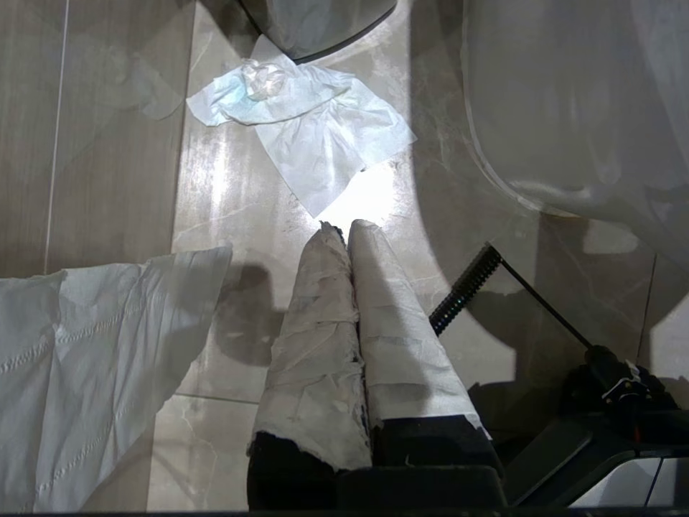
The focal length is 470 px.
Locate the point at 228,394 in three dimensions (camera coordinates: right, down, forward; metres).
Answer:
(-0.154, 0.180, 0.600)

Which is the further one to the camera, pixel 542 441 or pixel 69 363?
pixel 542 441

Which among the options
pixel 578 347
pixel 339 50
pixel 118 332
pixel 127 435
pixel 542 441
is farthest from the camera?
pixel 578 347

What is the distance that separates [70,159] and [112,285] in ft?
0.654

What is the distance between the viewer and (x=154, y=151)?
1.606 feet

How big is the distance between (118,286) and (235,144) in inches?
16.88

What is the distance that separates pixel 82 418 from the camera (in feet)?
0.554

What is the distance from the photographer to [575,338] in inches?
25.61

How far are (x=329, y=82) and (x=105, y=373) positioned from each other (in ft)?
1.580

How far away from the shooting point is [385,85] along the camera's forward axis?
59.8cm

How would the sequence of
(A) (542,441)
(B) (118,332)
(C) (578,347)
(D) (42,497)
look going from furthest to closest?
(C) (578,347) > (A) (542,441) > (B) (118,332) > (D) (42,497)

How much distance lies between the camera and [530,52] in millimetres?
470

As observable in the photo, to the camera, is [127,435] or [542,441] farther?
[542,441]

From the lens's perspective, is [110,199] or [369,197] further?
[369,197]

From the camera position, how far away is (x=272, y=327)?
1.943 ft

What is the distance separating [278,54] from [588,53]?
1.111 ft

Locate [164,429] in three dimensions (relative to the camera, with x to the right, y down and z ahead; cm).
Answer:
(-24.2, 23.0, 59.9)

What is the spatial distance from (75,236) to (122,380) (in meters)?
0.187

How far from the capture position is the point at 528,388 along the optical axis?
0.652m

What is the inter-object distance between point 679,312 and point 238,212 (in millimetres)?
607

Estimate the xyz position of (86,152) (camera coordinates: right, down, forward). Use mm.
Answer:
(-201, -82, 344)

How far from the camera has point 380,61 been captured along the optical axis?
595 millimetres

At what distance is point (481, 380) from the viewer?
2.111ft
